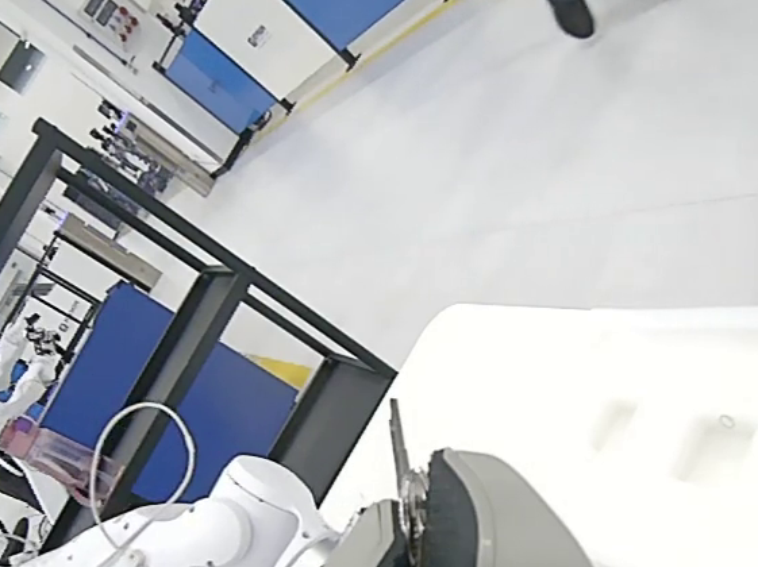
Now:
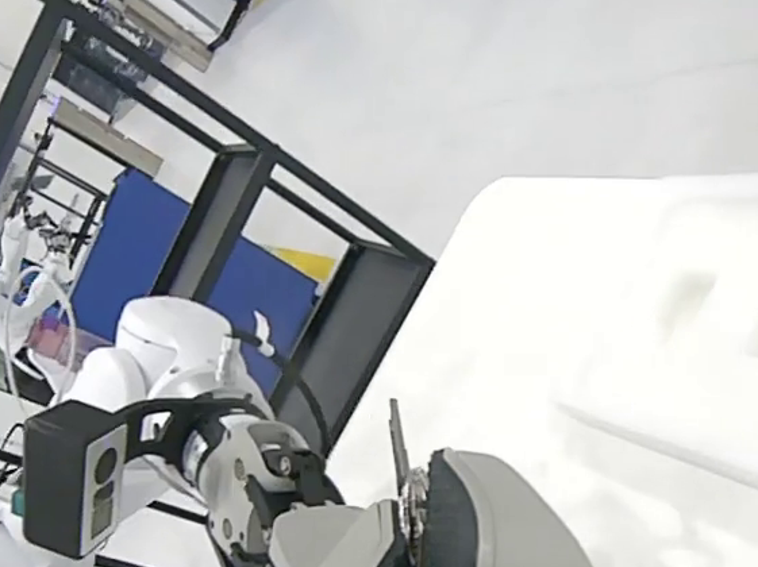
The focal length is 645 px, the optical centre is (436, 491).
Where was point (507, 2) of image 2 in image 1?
[484, 144]
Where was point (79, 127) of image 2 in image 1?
[83, 241]
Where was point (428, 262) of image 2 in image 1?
[392, 375]
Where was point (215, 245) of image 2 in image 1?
[190, 355]
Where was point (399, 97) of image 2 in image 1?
[384, 225]
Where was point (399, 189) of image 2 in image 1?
[380, 307]
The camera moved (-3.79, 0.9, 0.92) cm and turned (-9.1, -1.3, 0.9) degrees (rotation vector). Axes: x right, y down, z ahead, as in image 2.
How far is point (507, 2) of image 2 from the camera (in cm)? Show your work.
Match in image 1: (484, 144)
Lens distortion: too large to triangulate
Estimated depth ≈ 219.6 cm
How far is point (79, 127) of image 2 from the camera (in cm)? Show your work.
Match in image 1: (83, 241)
Lens distortion: too large to triangulate
Estimated depth ≈ 446.0 cm
